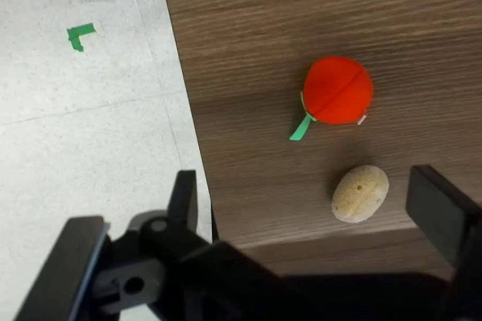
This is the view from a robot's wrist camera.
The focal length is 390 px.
The tan toy at column 359, row 194 remains still. In the picture, must the red toy at column 337, row 90 travel down or up to get to it? Answer in JSON.
Answer: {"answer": "down"}
Is the tan toy at column 359, row 194 more than 10 cm wide? Answer in JSON.
Answer: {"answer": false}
Which way does the tan toy at column 359, row 194 need to move, left or right, to be horizontally centred in the photo? Answer in JSON.
Answer: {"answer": "left"}
The camera is staying still. Which way should the red toy at column 337, row 90 move so it's centred from side to side in the photo? Answer in JSON.
Answer: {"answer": "left"}
